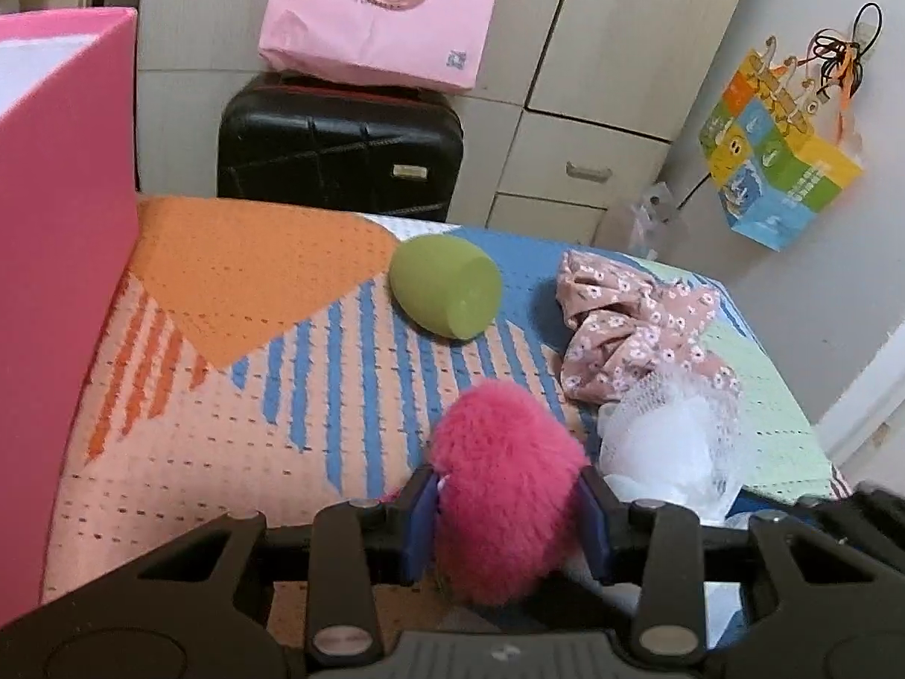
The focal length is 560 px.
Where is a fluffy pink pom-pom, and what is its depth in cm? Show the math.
Position in the image: (507, 472)
Endpoints: (441, 480), (572, 509)
Size in the image = √((572 - 441)² + (509 - 480)²) = 134 px
True size ≈ 3.6 cm
Distance from the camera = focal length · true size / size in the image = 560 · 3.6 / 134 = 15.0 cm
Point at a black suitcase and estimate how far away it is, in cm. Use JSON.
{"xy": [340, 144], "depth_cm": 68.8}
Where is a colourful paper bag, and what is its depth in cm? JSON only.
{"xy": [779, 166], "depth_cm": 65.8}
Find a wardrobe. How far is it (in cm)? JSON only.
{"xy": [608, 39], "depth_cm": 87.8}
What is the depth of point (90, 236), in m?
0.16
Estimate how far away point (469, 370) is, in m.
0.23
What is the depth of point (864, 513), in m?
0.15
